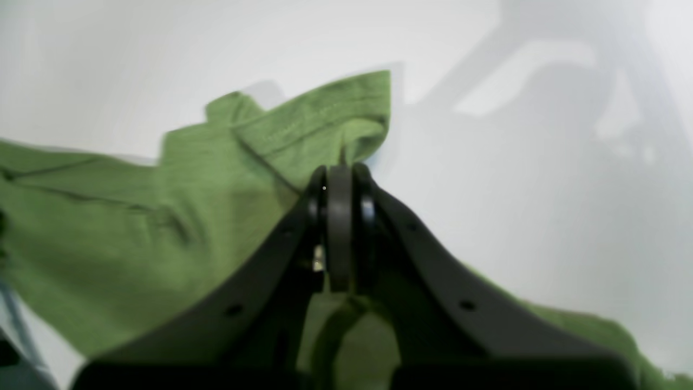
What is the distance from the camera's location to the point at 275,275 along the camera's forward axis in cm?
6.6

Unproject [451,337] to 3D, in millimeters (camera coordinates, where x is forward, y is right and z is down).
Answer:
(54, 19, 26)

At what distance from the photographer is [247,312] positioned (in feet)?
0.18

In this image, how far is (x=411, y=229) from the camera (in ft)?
0.26

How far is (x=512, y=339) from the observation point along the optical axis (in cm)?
4.9

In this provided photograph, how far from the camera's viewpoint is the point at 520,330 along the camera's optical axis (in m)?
0.05

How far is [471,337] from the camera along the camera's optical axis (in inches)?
1.93

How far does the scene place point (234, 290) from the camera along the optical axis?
2.43 inches

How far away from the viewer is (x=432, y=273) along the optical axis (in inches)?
2.52

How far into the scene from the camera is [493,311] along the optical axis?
55mm
